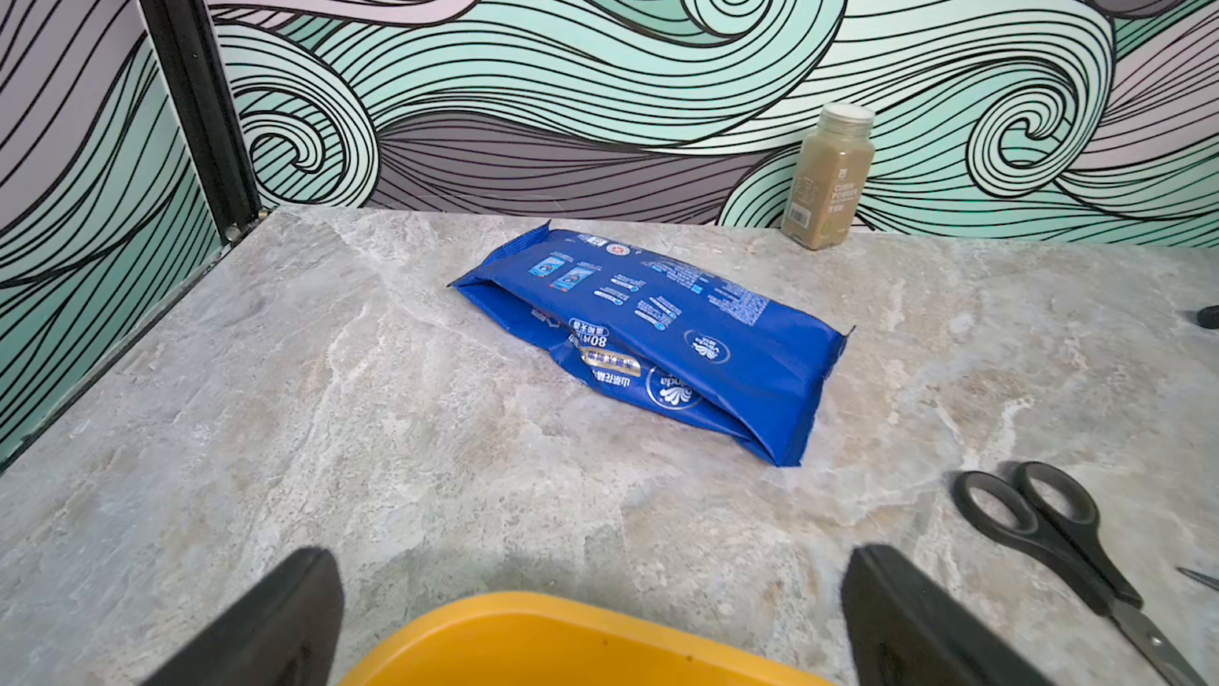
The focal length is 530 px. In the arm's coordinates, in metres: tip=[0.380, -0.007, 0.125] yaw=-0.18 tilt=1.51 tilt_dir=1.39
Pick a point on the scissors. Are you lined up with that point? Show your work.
Scissors: at (1055, 532)
Going straight down, the gripper lands: below the image
Gap right in the image ≈ 0.215 m
Gap up in the image ≈ 0.094 m
Image right, in the arm's axes = (cos(yaw), sin(yaw)) = (cos(-0.18), sin(-0.18)) = (0.984, -0.179)
Image up, in the arm's axes = (-sin(yaw), cos(yaw)) = (0.179, 0.984)
Move = gap right × image right + gap up × image up = 0.215 × (0.984, -0.179) + 0.094 × (0.179, 0.984) = (0.228, 0.054) m
Target = tip + move = (0.380, -0.007) + (0.228, 0.054) = (0.608, 0.047) m
Distance to move = √(0.228² + 0.054²) = 0.234 m
Lined up (within 0.02 m)? 0.234 ≥ 0.02, so no
